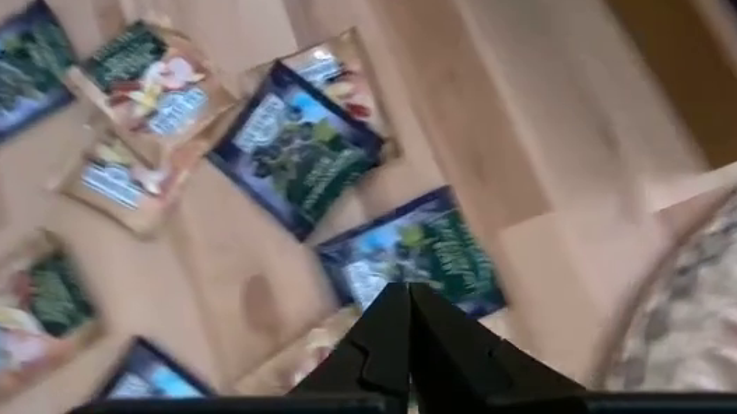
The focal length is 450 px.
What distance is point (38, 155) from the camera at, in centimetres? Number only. 25.2
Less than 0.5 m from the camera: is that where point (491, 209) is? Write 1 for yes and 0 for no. 1
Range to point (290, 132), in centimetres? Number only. 23.2
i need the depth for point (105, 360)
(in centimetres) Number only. 22.6
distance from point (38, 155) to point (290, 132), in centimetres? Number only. 14.6
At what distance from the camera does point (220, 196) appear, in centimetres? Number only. 23.8
